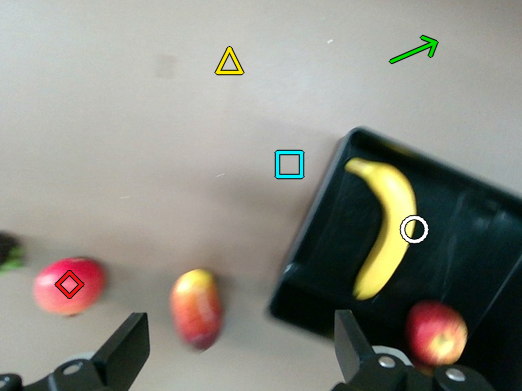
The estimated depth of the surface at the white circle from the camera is 0.44 m.
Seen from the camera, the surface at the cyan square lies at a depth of 0.43 m.
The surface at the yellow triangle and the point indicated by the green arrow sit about 0.26 m from each other.
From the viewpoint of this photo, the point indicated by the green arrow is 0.39 m away.
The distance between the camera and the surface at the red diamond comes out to 0.42 m.
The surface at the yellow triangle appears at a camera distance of 0.41 m.
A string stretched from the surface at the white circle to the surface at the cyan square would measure 0.20 m.
